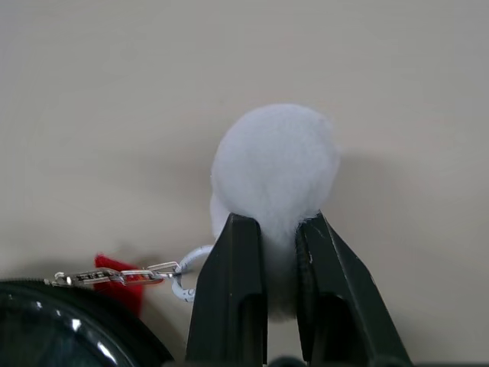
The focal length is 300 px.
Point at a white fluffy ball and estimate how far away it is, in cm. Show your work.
Location: (275, 164)
Edge pixels: (212, 187), (309, 218)
Span in the image = √((309 - 212)² + (218 - 187)²) = 102 px
True span ≈ 3.0 cm
Distance = focal length · true span / span in the image = 300 · 3.0 / 102 = 8.8 cm
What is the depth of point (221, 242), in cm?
7.2
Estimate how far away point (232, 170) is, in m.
0.085
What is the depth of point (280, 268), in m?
0.074
